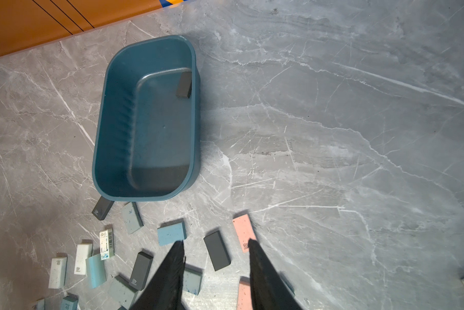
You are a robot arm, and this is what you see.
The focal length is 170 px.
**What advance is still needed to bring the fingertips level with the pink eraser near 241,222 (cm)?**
Around 12.2 cm forward.

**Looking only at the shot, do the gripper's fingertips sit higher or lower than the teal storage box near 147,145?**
The gripper's fingertips are lower in the shot.

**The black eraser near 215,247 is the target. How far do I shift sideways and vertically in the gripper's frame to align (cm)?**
To center the black eraser near 215,247 on the tool axis, the gripper moves 0.2 cm left and 14.3 cm down.

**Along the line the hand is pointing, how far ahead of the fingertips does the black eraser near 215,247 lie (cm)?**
10.7 cm along the approach axis.

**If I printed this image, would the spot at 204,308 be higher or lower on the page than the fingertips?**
The spot at 204,308 is lower in the image.

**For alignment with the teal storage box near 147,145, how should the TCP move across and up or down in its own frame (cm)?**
Move the gripper 13.1 cm left and 4.8 cm down.

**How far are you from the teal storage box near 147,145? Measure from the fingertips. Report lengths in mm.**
269 mm from the fingertips.

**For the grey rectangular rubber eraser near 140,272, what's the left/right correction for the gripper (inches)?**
Just about 4.7 in left.

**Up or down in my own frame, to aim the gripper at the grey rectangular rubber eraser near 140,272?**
You'd move down.

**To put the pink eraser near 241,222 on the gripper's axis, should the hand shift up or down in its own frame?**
In the gripper frame, the vertical direction toward the pink eraser near 241,222 is down.

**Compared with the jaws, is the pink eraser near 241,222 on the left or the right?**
I'd say right.

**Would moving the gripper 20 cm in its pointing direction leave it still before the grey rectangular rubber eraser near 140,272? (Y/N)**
N.

